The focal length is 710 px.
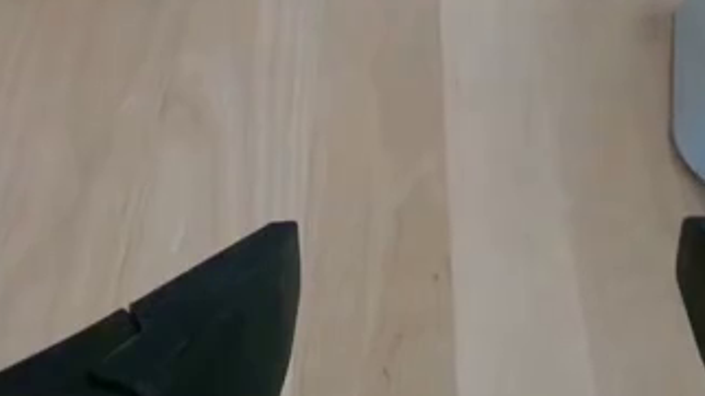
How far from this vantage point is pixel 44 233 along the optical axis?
19.0cm

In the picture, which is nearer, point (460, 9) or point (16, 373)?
point (16, 373)

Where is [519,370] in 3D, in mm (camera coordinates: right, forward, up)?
(50, 211, -51)

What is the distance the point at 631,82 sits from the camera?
11.48 inches

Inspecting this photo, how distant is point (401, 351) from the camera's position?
0.203 meters

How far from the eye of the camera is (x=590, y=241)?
243mm

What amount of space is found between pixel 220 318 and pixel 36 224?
131 mm

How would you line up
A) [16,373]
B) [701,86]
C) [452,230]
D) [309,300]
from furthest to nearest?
[701,86]
[452,230]
[309,300]
[16,373]

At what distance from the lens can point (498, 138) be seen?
25.3cm

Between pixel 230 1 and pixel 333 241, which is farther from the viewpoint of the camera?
pixel 230 1

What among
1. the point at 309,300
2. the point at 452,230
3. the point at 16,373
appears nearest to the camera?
the point at 16,373

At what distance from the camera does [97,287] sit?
7.37 inches

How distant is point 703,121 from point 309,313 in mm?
171

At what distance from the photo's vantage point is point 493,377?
20.8 centimetres

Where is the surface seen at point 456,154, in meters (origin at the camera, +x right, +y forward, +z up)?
(0.036, 0.243, 0.015)

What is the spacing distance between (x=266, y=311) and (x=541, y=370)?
0.476 feet

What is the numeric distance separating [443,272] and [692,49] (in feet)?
0.531

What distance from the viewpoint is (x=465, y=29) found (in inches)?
10.82

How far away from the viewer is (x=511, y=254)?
0.754 feet

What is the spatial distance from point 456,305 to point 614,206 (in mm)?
81

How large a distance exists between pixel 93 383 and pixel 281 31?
197mm

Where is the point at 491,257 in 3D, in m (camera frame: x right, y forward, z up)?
(0.045, 0.228, -0.019)
